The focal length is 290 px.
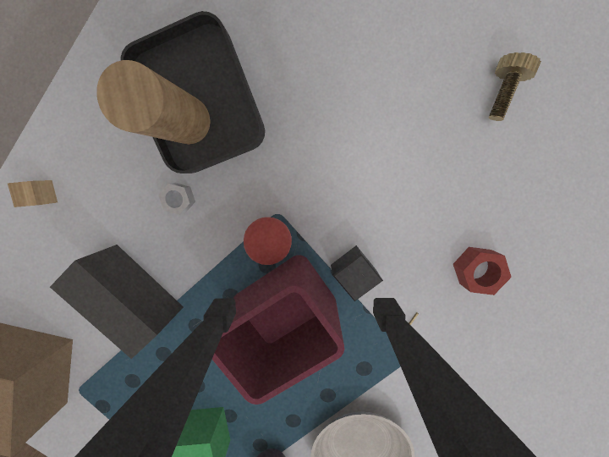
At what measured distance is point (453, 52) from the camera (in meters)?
0.248

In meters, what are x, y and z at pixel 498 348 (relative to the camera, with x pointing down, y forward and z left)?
(0.124, 0.301, -0.202)

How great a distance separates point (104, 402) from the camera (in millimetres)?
323

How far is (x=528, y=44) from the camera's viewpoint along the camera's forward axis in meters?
0.245

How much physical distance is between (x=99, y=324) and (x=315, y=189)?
0.727 feet

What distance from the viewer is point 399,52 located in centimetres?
24.9

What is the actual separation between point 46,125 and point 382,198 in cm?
32.0

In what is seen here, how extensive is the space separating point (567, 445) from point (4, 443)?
56.8 centimetres

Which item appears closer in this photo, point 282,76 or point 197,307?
point 282,76

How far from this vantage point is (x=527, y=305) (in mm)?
291

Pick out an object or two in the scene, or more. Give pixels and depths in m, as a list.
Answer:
- ball (267,240): 0.239 m
- cube (355,273): 0.255 m
- cylinder (150,104): 0.180 m
- nut (169,200): 0.273 m
- tray (210,80): 0.254 m
- block (117,298): 0.242 m

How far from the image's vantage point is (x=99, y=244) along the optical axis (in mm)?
290

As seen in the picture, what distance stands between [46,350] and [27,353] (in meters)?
0.014

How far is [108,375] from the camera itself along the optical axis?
12.46 inches

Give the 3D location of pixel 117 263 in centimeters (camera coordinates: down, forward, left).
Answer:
(3.3, 27.0, 17.4)

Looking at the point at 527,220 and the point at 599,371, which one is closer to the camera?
the point at 527,220

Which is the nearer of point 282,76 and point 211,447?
point 282,76

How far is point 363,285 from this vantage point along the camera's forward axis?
0.844ft
